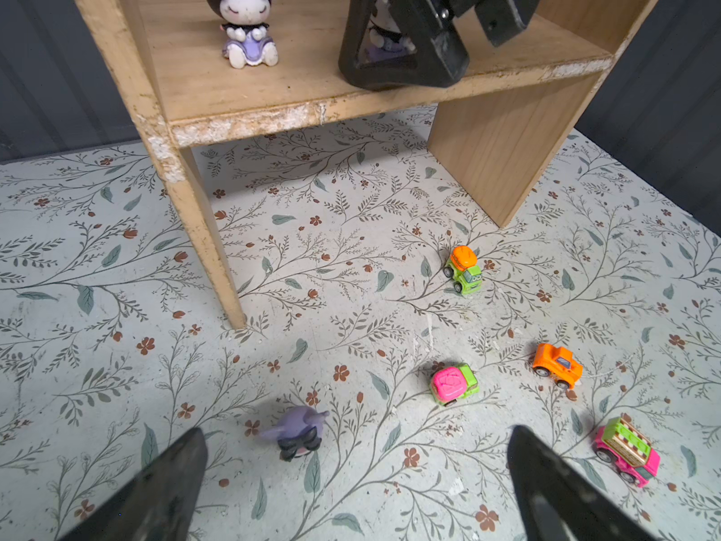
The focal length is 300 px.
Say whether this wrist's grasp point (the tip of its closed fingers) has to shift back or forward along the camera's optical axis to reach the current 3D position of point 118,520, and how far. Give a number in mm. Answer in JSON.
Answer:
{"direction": "back", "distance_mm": 33}

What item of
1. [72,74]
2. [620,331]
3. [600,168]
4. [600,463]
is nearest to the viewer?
[600,463]

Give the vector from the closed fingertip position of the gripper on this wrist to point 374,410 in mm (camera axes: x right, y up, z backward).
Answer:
(16, -77, -201)

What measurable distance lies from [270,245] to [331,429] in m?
0.219

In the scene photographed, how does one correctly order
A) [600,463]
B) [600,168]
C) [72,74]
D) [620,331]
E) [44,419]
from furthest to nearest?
[600,168]
[72,74]
[620,331]
[600,463]
[44,419]

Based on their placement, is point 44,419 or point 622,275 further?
point 622,275

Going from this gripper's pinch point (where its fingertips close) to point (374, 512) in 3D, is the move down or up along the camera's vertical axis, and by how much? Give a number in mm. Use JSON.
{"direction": "down", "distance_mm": 137}

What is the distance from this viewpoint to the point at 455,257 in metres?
0.373

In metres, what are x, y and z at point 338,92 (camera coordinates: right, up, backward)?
(-0.014, 0.104, -0.189)

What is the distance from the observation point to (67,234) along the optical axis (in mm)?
361

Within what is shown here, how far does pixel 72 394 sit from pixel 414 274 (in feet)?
1.196

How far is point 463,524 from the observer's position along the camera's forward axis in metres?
0.255

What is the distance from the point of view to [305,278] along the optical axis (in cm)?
36.7

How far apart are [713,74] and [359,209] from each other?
1.979 ft

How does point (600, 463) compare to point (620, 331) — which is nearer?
point (600, 463)

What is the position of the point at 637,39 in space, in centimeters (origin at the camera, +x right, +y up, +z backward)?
(50.3, 39.1, -55.7)

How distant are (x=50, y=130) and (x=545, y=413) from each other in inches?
28.94

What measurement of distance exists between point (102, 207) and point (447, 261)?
453 millimetres

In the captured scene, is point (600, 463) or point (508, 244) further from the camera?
point (508, 244)

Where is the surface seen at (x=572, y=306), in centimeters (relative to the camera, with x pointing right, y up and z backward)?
(27.1, -4.3, -39.2)

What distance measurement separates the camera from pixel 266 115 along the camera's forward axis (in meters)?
0.171

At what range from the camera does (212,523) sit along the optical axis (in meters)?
0.236

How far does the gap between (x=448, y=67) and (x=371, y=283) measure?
0.254m

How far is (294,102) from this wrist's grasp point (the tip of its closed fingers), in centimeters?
16.9

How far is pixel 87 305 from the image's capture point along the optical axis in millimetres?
317

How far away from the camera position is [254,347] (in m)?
0.315

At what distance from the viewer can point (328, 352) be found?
32.1 centimetres
